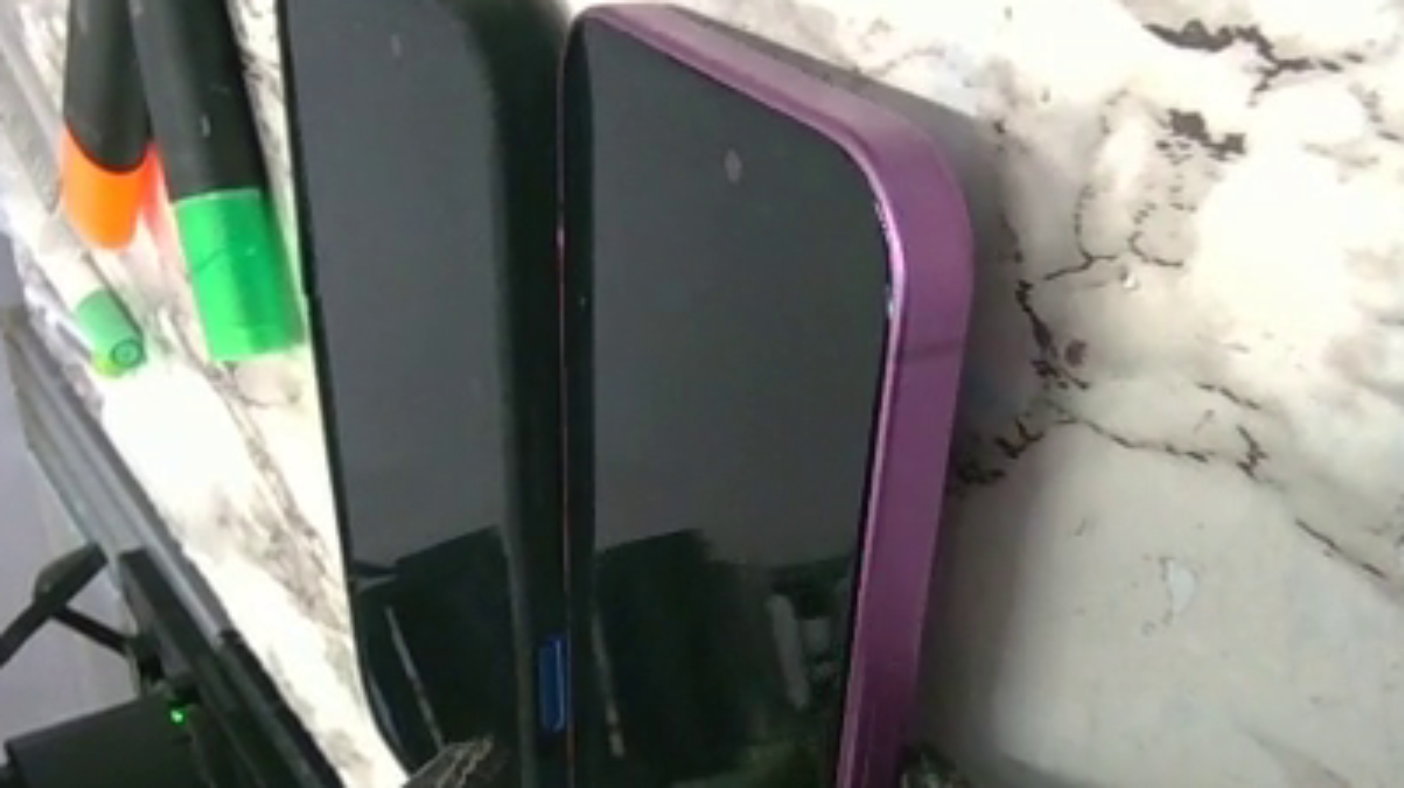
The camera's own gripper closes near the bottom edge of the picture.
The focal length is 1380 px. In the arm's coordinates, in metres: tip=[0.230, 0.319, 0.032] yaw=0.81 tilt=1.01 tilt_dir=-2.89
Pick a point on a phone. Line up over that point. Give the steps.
Phone: pixel (772, 250)
Where the gripper would land: (754, 762)
Gap right in the picture: about 0.006 m
Gap up in the picture: about 0.057 m
Picture right, in the arm's axes = (cos(yaw), sin(yaw)) = (cos(0.81), sin(0.81)) = (0.689, 0.724)
Picture up, in the arm's axes = (-sin(yaw), cos(yaw)) = (-0.724, 0.689)
Move = gap right * picture right + gap up * picture up = 0.006 * (0.689, 0.724) + 0.057 * (-0.724, 0.689) = (-0.037, 0.044) m
Target = tip + move = (0.230, 0.319) + (-0.037, 0.044) = (0.193, 0.363) m
Distance to move = sqrt((-0.037)^2 + 0.044^2) = 0.057 m
Lined up to begin with (within 0.02 m)? 0.057 >= 0.02, so no
